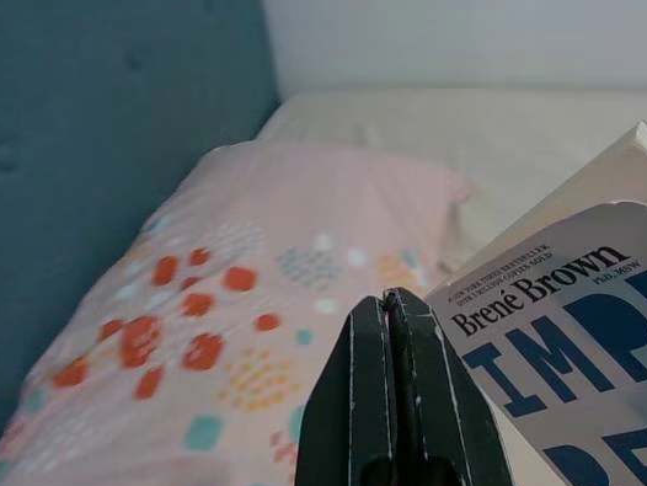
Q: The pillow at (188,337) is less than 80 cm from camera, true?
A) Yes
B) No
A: A
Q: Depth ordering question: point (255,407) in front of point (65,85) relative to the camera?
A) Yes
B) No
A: A
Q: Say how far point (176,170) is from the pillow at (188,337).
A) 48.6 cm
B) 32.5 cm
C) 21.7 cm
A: B
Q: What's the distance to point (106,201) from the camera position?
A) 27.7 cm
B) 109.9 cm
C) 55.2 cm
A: C
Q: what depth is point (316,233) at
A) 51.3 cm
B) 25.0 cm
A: A
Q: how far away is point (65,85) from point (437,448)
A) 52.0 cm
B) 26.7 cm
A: A
